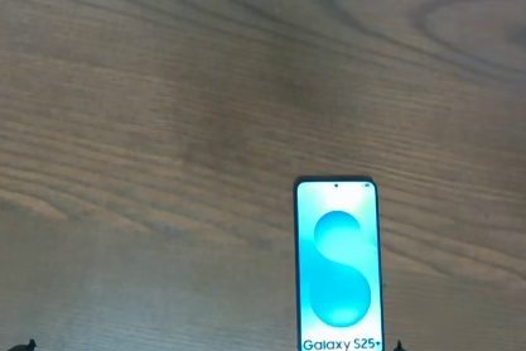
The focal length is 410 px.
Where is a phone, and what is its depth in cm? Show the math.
Pixel: (336, 206)
Edges: (297, 269), (380, 266)
Apparent span = √((380 − 297)² + (269 − 266)²) = 83 px
Physical span ≈ 7.5 cm
Depth = focal length × physical span ÷ apparent span = 410 × 7.5 ÷ 83 = 37.0 cm
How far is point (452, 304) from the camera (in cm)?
37.3
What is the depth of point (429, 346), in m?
0.368
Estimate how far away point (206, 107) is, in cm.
37.5
